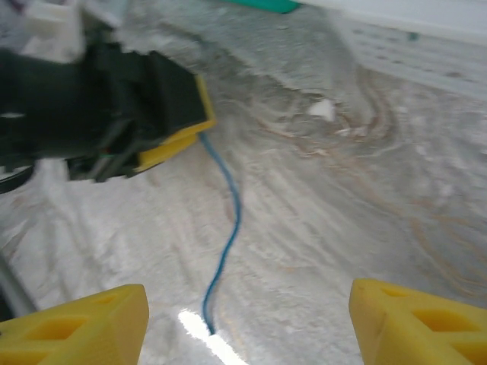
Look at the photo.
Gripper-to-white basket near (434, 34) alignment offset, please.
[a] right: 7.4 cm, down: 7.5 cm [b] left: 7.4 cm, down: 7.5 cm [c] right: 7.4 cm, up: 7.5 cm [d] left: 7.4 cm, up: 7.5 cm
[c] right: 7.4 cm, up: 7.5 cm
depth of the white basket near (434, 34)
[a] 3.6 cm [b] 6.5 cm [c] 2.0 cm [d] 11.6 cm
[d] 11.6 cm
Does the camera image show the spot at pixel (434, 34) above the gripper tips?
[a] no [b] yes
[b] yes
